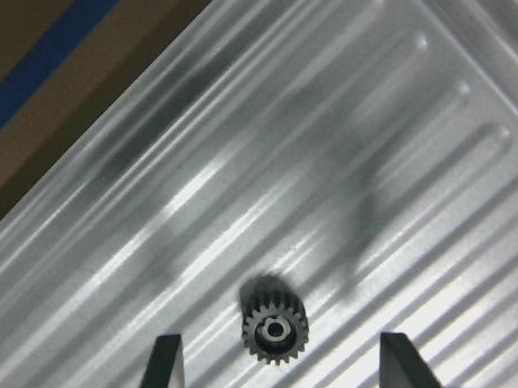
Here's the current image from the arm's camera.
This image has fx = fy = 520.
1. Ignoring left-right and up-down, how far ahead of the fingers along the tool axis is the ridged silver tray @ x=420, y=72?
1.5 cm.
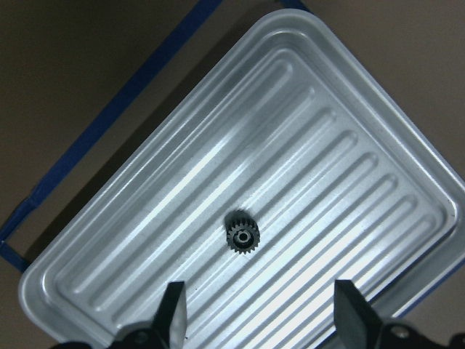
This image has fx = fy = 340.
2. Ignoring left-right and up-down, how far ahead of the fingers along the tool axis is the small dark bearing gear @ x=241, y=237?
6.4 cm.
